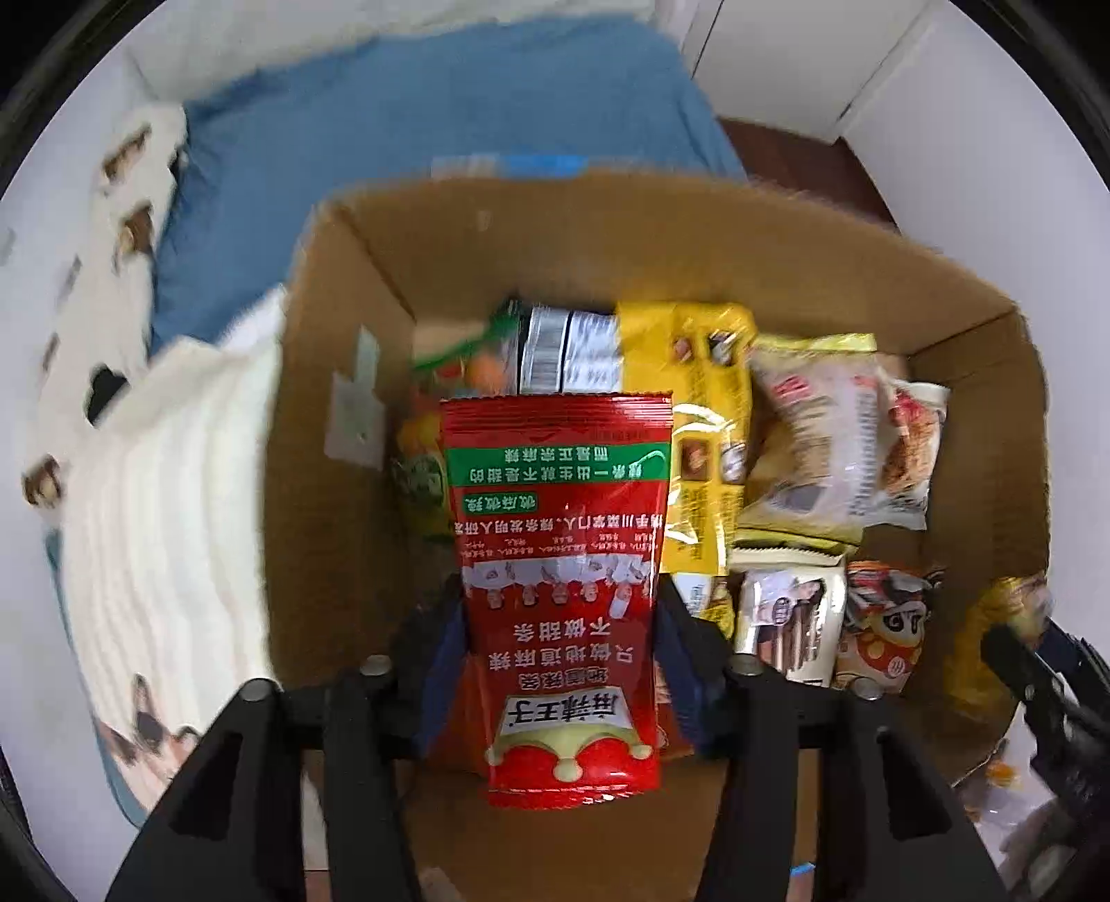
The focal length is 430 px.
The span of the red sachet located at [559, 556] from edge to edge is 4.8 cm.
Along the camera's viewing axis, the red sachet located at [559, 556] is 10.0 cm out.
